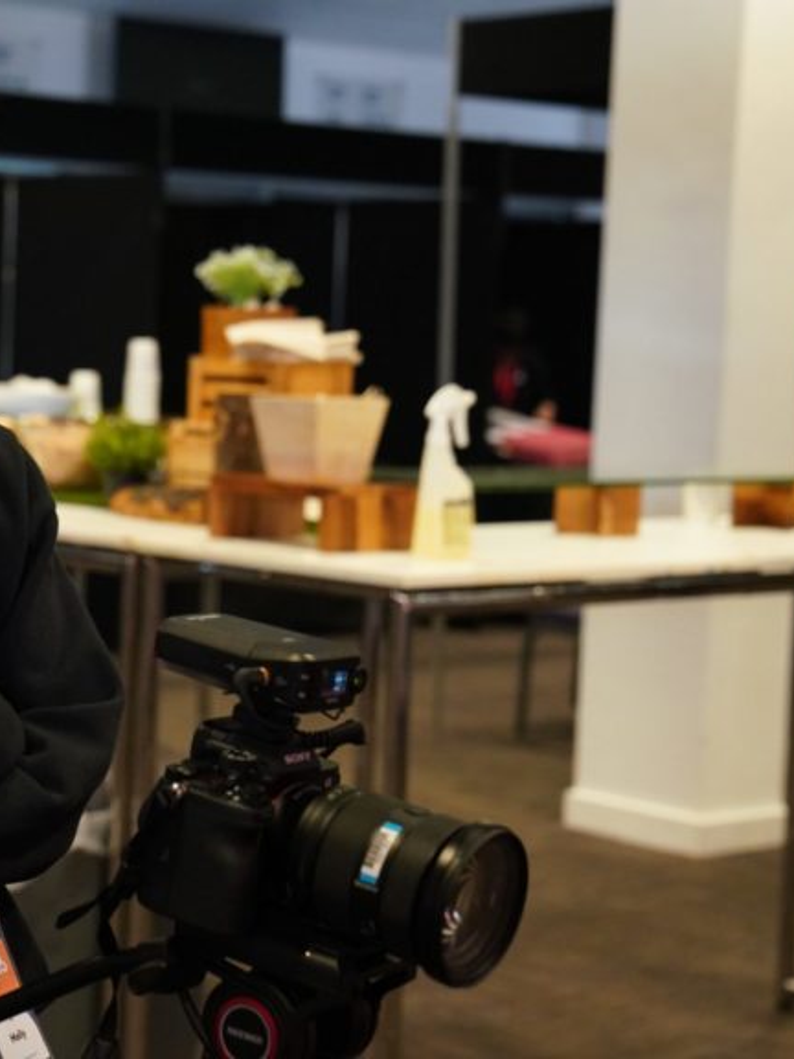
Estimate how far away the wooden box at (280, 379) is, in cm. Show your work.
Edge pixels: (186, 384), (354, 391)
True size ≈ 27.1 cm
Apparent size = sqrt((354 - 186)^2 + (391 - 384)^2) = 168 px
Focal length ≈ 2130 px
Distance from the camera = focal length * true size / apparent size = 2130 * 27.1 / 168 = 343.6 cm
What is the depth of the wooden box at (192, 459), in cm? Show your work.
Edge pixels: (188, 419), (188, 490)
True size ≈ 12.2 cm
Apparent size = 490 - 419 = 71 px
Distance from the camera = focal length * true size / apparent size = 2130 * 12.2 / 71 = 366.0 cm
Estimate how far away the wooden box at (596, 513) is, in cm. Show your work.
Edge pixels: (552, 509), (641, 511)
True size ≈ 15.0 cm
Apparent size = sqrt((641 - 552)^2 + (511 - 509)^2) = 89 px
Distance from the camera = focal length * true size / apparent size = 2130 * 15.0 / 89 = 359.0 cm
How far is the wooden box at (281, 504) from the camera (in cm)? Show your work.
Edge pixels: (206, 507), (412, 520)
True size ≈ 31.0 cm
Apparent size = sqrt((412 - 206)^2 + (520 - 507)^2) = 206 px
Distance from the camera = focal length * true size / apparent size = 2130 * 31.0 / 206 = 320.5 cm
